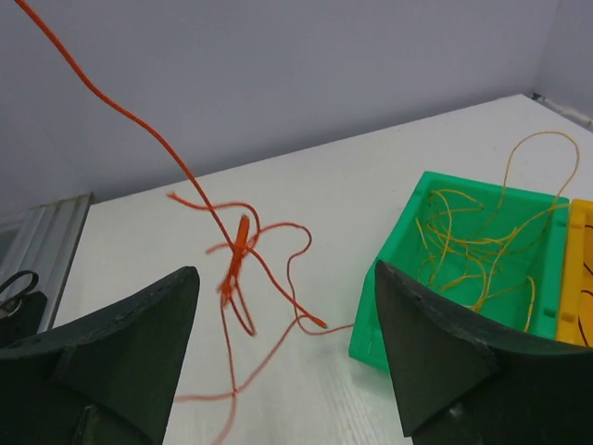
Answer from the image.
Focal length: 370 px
Please report the distance between the lens and pixel (429, 309). Reply in plain English.
Answer: The z-distance from the camera to pixel (429, 309) is 3.7 in.
What is the direct line distance between pixel (526, 110) and pixel (139, 76)? Reply in plain English.
Answer: The direct distance between pixel (526, 110) and pixel (139, 76) works out to 21.7 in.
Along the viewing direction, how far away is pixel (115, 159)? Reply in plain English.
Answer: Pixel (115, 159) has a depth from the camera of 20.6 in.
If you measured straight from pixel (42, 116) to pixel (391, 110) with a ruler, what would you get? Reply in plain English.
Answer: Pixel (42, 116) and pixel (391, 110) are 19.4 in apart.
I'd like the distance from the camera to pixel (526, 110). Reply in plain English.
Answer: Pixel (526, 110) has a depth from the camera of 21.4 in.
